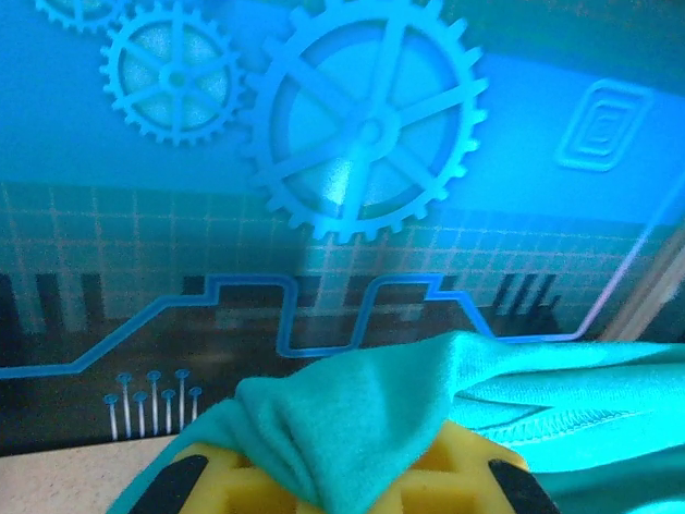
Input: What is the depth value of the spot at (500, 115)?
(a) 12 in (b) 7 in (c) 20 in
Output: c
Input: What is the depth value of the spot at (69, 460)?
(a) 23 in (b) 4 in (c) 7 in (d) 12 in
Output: a
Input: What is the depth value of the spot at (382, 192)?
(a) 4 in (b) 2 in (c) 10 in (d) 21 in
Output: d
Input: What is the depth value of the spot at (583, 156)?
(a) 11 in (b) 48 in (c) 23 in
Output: c
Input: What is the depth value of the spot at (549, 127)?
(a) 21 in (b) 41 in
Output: a
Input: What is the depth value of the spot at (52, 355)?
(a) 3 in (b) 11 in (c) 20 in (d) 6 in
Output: c
